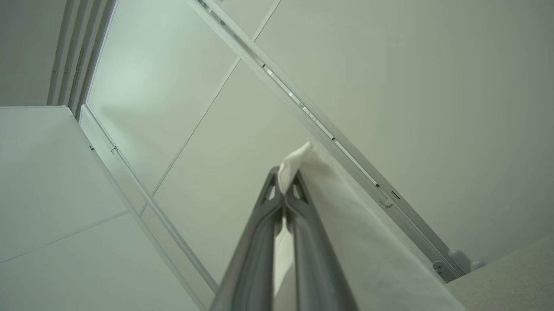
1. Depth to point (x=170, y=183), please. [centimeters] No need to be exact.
about 112 centimeters
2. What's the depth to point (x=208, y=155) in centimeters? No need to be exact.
about 98 centimeters
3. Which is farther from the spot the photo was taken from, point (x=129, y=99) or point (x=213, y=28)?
point (x=129, y=99)
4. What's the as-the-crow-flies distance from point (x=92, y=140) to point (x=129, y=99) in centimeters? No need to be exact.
about 48 centimeters
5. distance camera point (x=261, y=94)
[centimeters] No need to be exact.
about 84 centimeters
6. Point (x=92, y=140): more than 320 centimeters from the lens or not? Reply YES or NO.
NO
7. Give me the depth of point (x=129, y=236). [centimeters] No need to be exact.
about 101 centimeters
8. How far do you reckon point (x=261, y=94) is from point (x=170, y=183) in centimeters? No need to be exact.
about 69 centimeters
